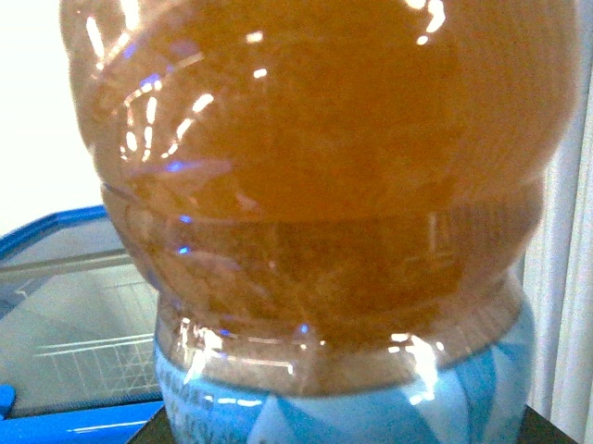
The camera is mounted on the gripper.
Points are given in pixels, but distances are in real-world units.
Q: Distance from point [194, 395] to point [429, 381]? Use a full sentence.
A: The Euclidean distance from point [429, 381] to point [194, 395] measures 0.064 metres.
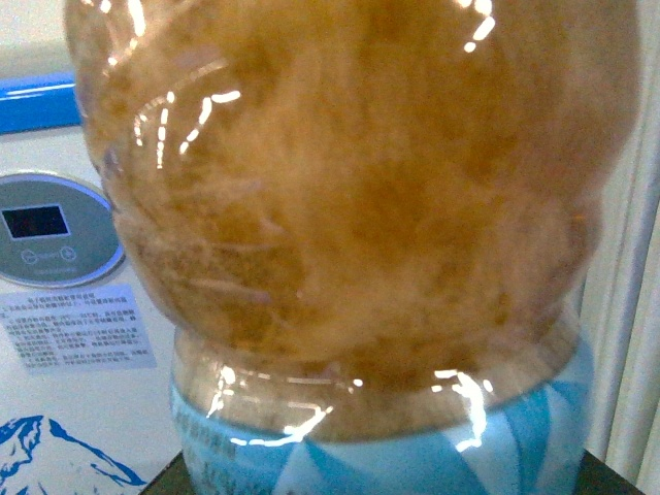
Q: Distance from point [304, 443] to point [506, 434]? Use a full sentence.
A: The Euclidean distance from point [506, 434] to point [304, 443] measures 0.045 metres.
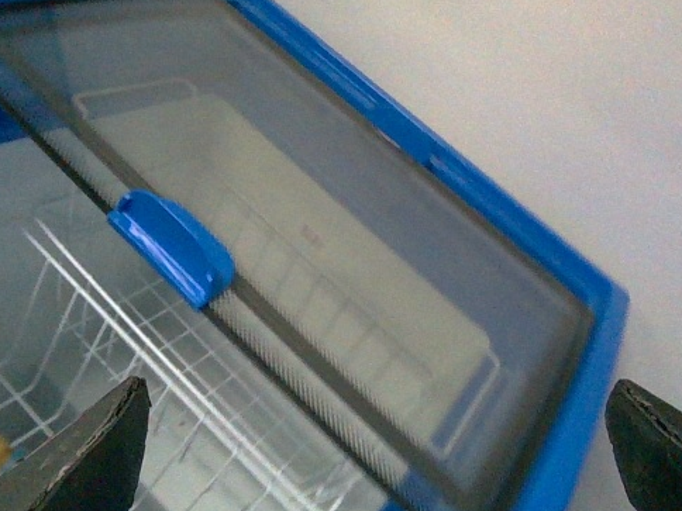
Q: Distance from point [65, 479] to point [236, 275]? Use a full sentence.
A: The Euclidean distance from point [236, 275] to point [65, 479] measures 0.296 metres.
